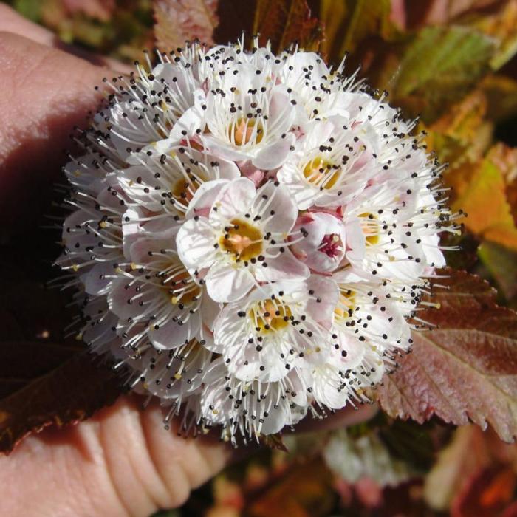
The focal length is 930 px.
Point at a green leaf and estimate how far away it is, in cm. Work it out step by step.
Pixel: (441, 69)
Edges: (399, 103), (482, 34)
Apparent span = sqrt((482 - 399)^2 + (103 - 34)^2) = 108 px
Real span: about 1.7 cm
Distance from the camera = focal length * real span / apparent span = 930 * 1.7 / 108 = 14.6 cm
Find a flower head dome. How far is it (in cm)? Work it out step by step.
Pixel: (250, 234)
Edges: (187, 45), (309, 411)
Apparent span = sqrt((309 - 187)^2 + (411 - 45)^2) = 386 px
Real span: about 4.6 cm
Distance from the camera = focal length * real span / apparent span = 930 * 4.6 / 386 = 11.1 cm
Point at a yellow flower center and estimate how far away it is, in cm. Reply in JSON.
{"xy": [241, 240], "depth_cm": 11.0}
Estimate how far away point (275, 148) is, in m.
0.11
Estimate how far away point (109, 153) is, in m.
0.12
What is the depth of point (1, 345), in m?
0.13
